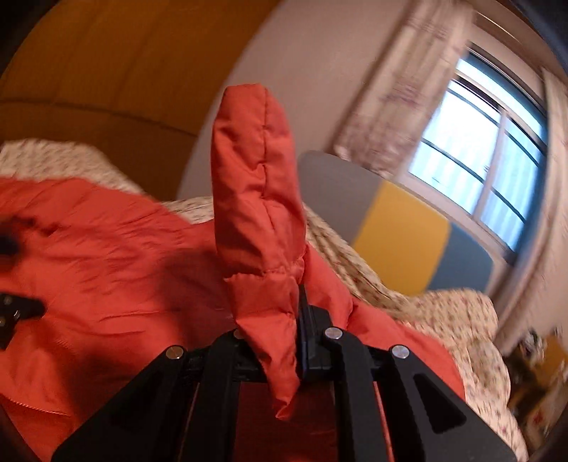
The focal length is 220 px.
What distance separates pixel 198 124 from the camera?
1.404 m

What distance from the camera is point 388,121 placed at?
36.77 inches

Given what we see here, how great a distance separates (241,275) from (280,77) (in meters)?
1.678

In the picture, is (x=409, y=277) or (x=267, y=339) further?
(x=409, y=277)

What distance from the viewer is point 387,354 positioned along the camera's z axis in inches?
2.72

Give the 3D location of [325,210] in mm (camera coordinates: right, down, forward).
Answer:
(178, -117, 937)

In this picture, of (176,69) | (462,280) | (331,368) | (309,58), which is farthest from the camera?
(309,58)

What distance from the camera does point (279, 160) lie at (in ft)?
0.290

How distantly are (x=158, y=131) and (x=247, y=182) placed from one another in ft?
4.878

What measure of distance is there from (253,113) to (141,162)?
147.2cm

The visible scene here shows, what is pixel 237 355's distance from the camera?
73 mm

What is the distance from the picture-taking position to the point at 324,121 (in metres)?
1.209

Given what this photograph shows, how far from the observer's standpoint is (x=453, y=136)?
3.585ft

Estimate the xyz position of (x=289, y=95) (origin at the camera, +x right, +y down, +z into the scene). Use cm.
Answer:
(3.3, -97.6, 126.7)

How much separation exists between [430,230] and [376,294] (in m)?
0.408

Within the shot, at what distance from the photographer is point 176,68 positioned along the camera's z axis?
92.5cm

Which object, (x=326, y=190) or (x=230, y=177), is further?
(x=326, y=190)
